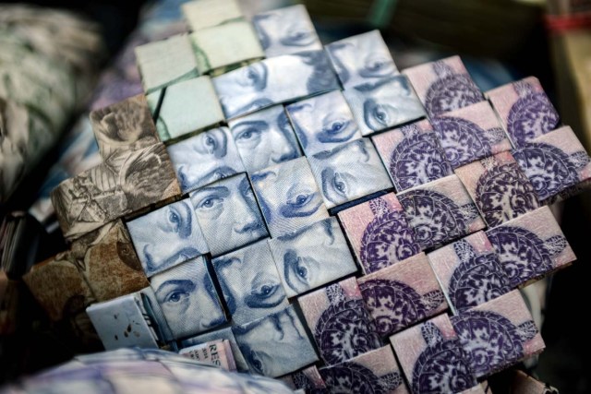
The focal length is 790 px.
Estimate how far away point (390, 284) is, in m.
0.21
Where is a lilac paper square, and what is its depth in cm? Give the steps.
Pixel: (402, 294)
Edges: (367, 308), (436, 280)
Size in the image = sqrt((436 - 367)^2 + (308 - 280)^2) = 74 px
True size: about 2.0 cm
Distance = focal length * true size / size in the image = 790 * 2.0 / 74 = 21.4 cm
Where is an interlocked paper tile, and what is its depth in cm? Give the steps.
Pixel: (114, 190)
Edges: (57, 215), (172, 165)
Size in the image = sqrt((172 - 57)^2 + (215 - 165)^2) = 125 px
True size: about 3.4 cm
Distance = focal length * true size / size in the image = 790 * 3.4 / 125 = 21.5 cm
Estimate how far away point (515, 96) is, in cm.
23.6
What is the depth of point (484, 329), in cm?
21.5
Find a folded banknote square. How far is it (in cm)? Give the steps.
Pixel: (312, 256)
Edges: (277, 269), (346, 243)
Size in the image = sqrt((346 - 277)^2 + (269 - 243)^2) = 74 px
True size: about 2.0 cm
Distance = focal length * true size / size in the image = 790 * 2.0 / 74 = 21.4 cm
